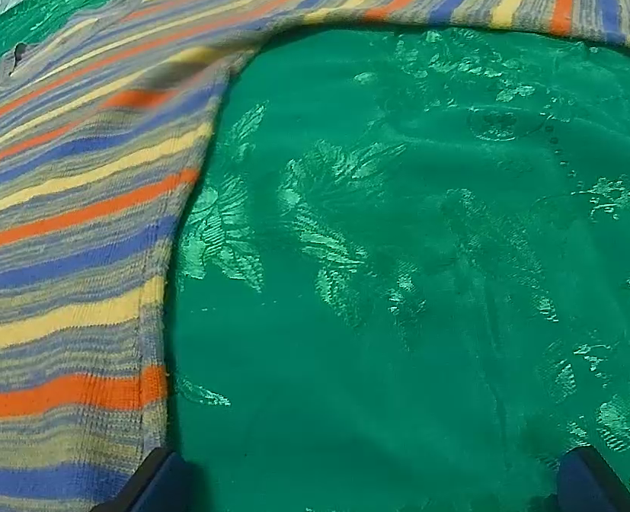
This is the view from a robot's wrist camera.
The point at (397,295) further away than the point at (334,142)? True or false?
false
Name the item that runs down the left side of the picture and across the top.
A striped knit garment
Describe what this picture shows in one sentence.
A striped knit garment in grey, blue, yellow and orange lies spread on a shiny green fabric with a leafy pattern, with the dark tips of a gripper at the bottom edge.
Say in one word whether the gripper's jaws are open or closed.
Open
